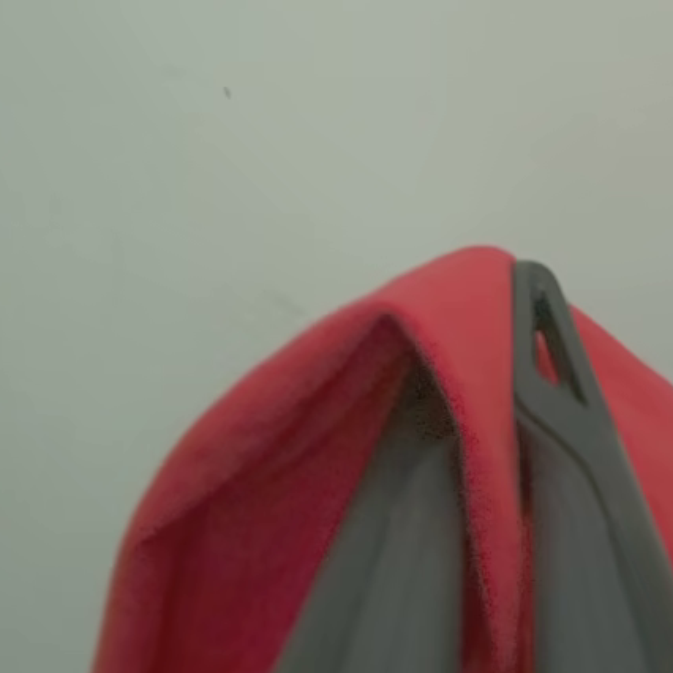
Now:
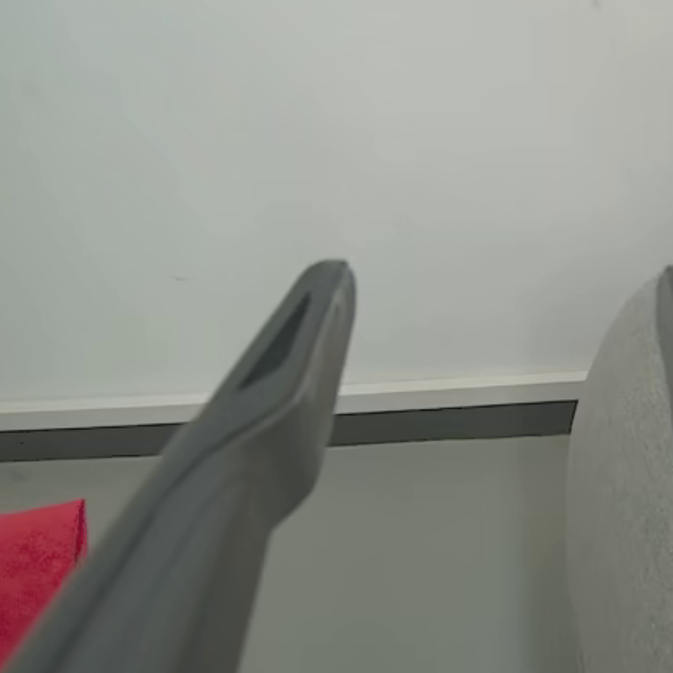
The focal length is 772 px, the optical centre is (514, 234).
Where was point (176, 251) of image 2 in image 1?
out of view
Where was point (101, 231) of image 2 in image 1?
out of view
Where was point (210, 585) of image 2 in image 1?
on the gripper
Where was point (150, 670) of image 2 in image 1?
on the gripper
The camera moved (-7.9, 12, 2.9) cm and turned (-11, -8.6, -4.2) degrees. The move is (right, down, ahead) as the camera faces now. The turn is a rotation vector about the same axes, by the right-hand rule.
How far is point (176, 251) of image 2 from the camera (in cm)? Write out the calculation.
Match in image 1: out of view, so can't triangulate
Depth by eye ≈ 66.8 cm
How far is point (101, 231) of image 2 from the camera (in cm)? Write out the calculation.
Match in image 1: out of view, so can't triangulate
Depth by eye ≈ 65.5 cm
